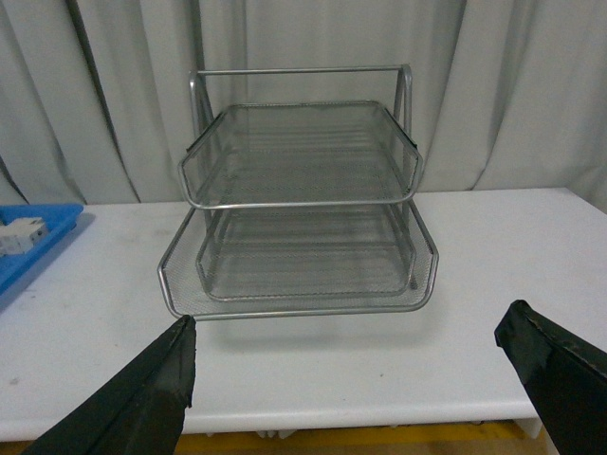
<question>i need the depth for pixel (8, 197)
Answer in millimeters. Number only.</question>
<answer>725</answer>
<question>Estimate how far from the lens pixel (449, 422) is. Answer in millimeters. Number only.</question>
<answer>368</answer>
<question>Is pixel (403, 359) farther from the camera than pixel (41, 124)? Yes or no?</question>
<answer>No</answer>
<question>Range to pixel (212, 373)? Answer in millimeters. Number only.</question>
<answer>403</answer>
